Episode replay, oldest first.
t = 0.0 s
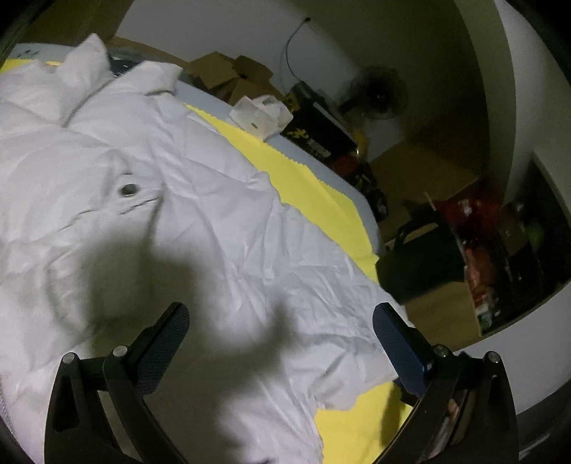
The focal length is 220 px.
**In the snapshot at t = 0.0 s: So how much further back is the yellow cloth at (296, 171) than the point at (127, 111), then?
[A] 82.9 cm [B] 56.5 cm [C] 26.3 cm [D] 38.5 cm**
[C]

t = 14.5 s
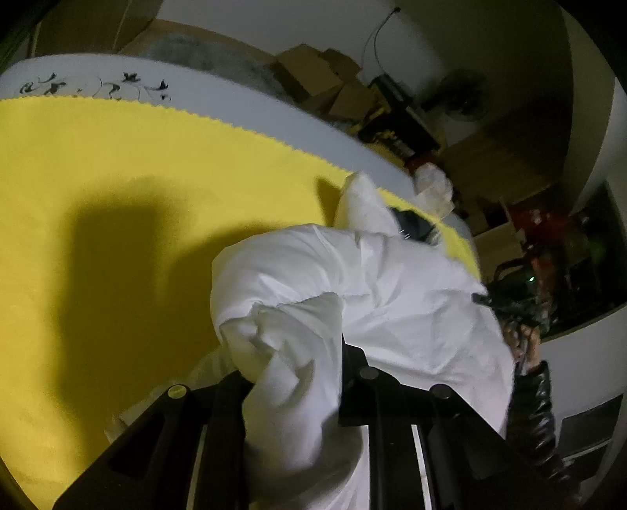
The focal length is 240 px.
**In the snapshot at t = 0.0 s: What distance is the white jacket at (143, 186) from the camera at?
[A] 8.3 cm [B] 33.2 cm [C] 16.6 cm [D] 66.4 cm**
[C]

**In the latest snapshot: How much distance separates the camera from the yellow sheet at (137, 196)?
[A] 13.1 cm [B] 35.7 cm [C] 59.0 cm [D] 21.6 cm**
[A]

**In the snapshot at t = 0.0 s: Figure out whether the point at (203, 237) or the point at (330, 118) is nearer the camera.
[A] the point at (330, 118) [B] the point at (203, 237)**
[B]

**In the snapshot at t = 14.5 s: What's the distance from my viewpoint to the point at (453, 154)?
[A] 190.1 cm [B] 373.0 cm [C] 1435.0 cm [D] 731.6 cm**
[A]

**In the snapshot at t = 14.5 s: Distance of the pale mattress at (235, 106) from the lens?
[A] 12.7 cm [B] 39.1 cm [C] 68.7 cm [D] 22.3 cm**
[D]

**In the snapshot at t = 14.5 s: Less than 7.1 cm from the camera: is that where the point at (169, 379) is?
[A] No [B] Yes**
[A]

